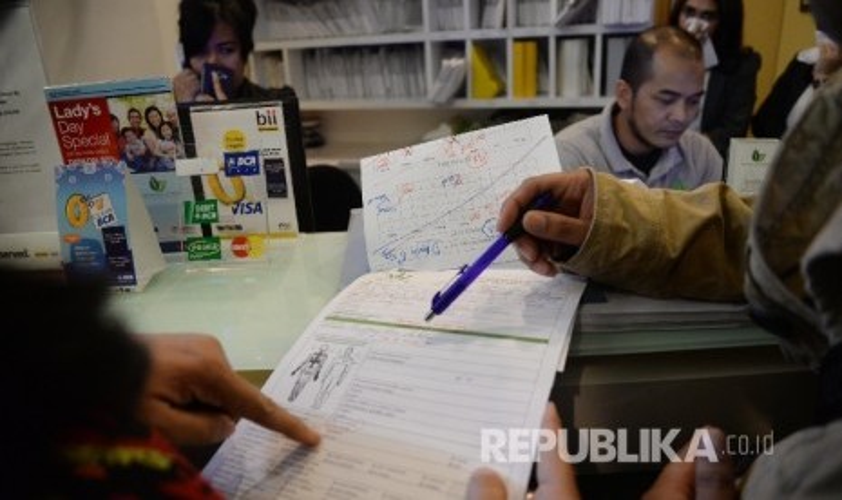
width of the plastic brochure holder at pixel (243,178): 19.9 cm
